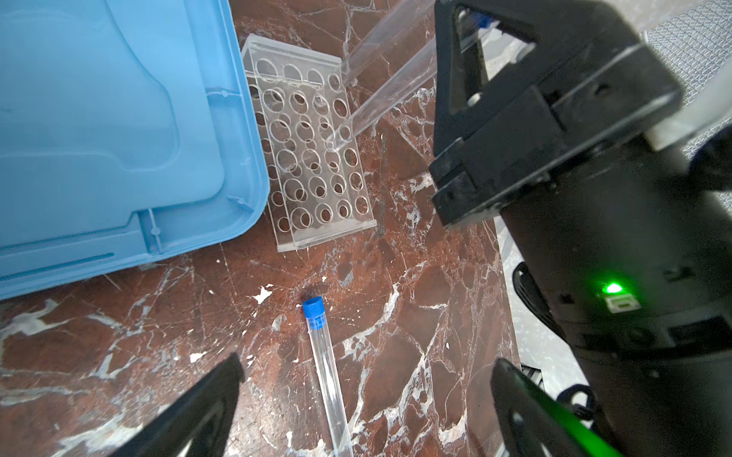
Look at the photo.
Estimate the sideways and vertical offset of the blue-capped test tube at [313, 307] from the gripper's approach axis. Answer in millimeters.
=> 37 mm left, 51 mm down
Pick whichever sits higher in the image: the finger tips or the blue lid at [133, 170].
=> the blue lid at [133, 170]
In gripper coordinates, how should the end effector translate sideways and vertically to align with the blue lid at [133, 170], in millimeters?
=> 127 mm left, 50 mm up
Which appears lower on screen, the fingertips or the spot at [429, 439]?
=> the spot at [429, 439]
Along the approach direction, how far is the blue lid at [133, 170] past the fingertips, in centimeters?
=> around 8.2 cm
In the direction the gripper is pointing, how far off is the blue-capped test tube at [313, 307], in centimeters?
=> around 8.9 cm
